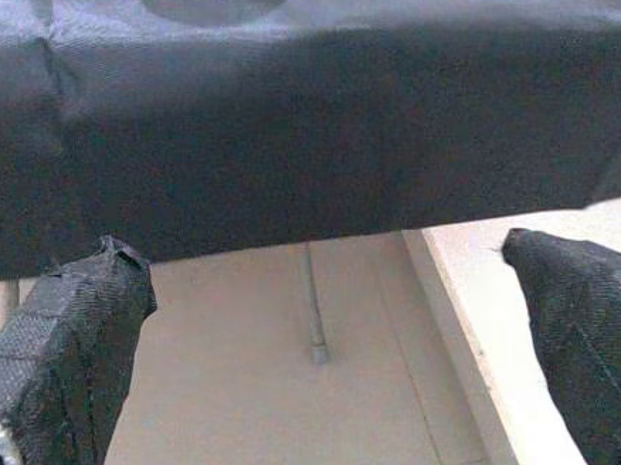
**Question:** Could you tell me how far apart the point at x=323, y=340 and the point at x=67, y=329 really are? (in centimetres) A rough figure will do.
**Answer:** about 92 centimetres

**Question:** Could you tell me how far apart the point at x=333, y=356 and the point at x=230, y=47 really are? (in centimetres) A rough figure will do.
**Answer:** about 79 centimetres

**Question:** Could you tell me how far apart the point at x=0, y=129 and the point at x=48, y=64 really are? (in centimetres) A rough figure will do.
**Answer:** about 4 centimetres

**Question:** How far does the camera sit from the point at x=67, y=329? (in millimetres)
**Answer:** about 72 millimetres

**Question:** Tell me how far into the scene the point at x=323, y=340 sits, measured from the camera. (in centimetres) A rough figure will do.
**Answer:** about 97 centimetres

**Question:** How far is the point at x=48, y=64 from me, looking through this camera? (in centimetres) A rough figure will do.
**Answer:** about 22 centimetres

